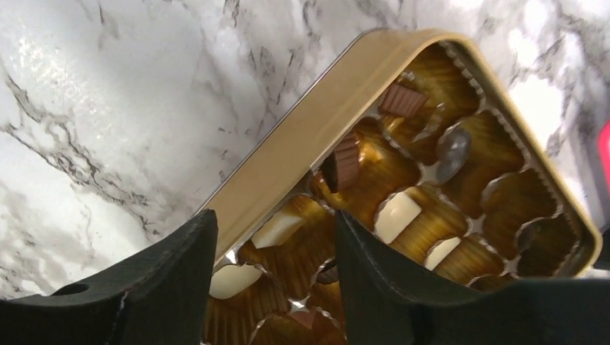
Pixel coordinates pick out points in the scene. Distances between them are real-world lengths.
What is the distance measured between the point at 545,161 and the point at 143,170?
19.8 cm

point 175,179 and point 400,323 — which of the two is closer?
point 400,323

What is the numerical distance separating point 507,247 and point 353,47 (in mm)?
138

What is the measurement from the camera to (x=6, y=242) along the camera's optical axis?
0.18m

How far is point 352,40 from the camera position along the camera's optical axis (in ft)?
0.64

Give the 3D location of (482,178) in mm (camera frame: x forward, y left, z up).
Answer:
(199, -93, -3)

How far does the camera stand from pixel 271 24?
0.18 m

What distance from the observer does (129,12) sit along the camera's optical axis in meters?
0.16

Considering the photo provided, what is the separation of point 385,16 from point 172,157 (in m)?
0.13

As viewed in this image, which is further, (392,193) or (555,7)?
(555,7)

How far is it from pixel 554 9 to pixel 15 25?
10.91 inches

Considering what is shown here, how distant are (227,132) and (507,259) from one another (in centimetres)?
16.6

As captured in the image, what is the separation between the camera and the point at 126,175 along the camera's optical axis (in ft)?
0.61

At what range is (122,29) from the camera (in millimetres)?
163

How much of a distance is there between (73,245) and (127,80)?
0.09 metres

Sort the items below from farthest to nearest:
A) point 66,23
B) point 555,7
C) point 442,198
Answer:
point 555,7, point 442,198, point 66,23

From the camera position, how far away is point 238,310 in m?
0.20

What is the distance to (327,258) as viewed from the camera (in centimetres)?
18.5

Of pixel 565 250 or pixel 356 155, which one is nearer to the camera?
pixel 356 155

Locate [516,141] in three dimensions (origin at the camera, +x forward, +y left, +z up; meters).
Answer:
(0.183, -0.102, 0.015)

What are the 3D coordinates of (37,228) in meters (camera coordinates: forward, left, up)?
(0.185, 0.135, -0.028)

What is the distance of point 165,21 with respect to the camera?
167mm

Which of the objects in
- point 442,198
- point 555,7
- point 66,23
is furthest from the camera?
point 555,7
